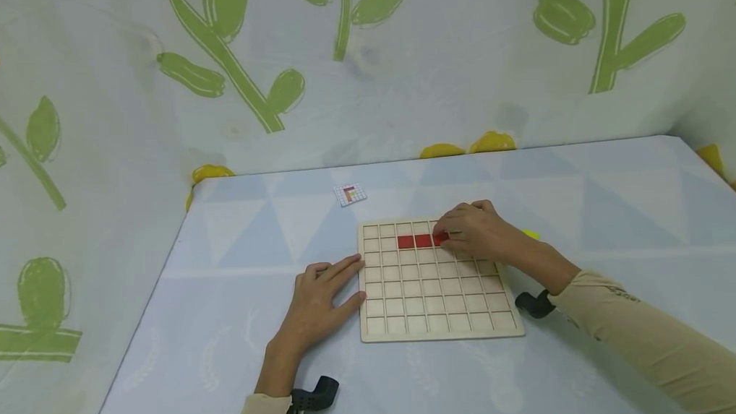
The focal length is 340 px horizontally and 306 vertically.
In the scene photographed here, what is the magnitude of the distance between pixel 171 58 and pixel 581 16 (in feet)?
2.129

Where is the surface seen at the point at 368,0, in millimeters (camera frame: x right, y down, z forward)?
(1, -338, 478)

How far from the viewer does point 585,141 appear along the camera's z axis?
69.6 centimetres

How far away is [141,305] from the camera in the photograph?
561 millimetres

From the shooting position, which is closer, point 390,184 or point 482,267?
point 482,267

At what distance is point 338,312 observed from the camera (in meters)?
0.499

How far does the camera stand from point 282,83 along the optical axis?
58.1 cm

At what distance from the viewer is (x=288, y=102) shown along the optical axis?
2.002ft

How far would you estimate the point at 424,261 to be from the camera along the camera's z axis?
1.857 ft

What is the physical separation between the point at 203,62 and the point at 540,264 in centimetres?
60.8

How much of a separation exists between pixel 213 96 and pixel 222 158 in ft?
0.557

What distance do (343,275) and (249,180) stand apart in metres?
0.357

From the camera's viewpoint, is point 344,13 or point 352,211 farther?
point 352,211

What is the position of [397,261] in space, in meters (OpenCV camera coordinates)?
(0.047, 0.099, 0.572)

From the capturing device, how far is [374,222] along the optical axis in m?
0.620

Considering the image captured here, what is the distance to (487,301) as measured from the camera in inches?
20.20

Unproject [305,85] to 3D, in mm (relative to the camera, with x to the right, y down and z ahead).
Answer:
(-113, -242, 585)

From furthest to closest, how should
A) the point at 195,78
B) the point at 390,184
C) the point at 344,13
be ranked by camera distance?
1. the point at 390,184
2. the point at 195,78
3. the point at 344,13

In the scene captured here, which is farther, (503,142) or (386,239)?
(503,142)

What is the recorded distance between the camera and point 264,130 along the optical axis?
25.73 inches

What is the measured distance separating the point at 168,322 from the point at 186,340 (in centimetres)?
5.3

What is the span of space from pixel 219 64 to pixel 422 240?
1.569ft

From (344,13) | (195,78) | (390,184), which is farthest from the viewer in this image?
(390,184)
